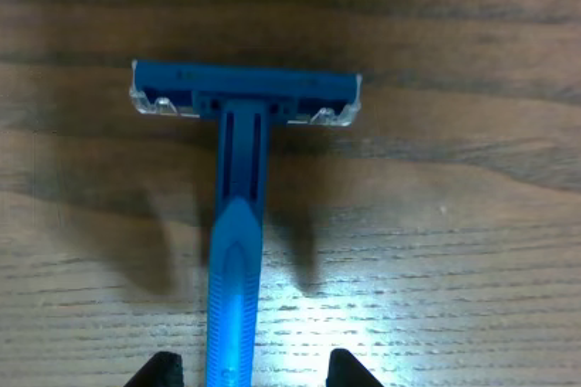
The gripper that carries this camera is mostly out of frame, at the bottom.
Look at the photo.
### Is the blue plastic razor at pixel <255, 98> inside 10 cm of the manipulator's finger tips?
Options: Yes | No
Yes

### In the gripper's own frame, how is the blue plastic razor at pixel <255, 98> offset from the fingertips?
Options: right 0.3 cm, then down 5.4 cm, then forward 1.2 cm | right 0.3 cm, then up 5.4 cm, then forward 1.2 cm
right 0.3 cm, then up 5.4 cm, then forward 1.2 cm

